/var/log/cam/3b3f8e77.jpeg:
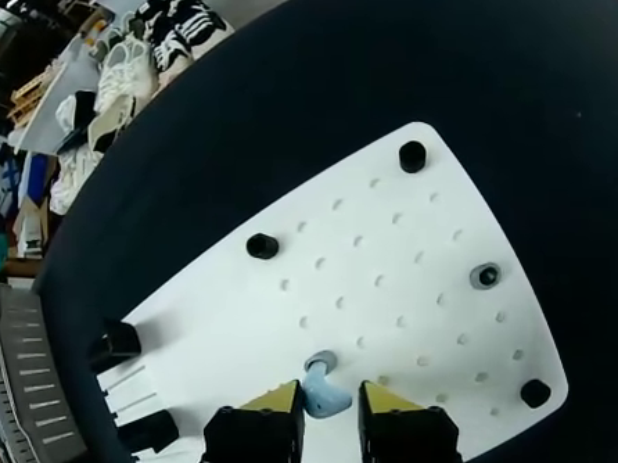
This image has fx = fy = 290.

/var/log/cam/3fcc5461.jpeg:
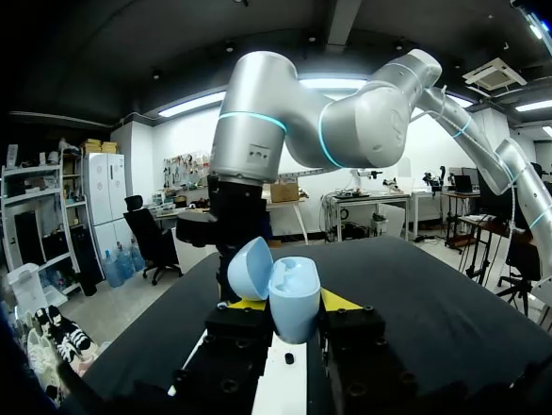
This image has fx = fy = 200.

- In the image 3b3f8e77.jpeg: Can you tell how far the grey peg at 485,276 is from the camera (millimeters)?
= 101
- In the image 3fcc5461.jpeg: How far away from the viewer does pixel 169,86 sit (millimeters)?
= 2622
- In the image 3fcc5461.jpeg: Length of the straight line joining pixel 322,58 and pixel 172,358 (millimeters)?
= 3424
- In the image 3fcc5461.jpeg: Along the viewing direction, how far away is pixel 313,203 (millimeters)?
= 3050
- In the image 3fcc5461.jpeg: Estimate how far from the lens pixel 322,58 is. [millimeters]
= 2366
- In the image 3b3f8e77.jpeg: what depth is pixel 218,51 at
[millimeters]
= 205
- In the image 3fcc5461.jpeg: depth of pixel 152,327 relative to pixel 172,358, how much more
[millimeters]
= 68
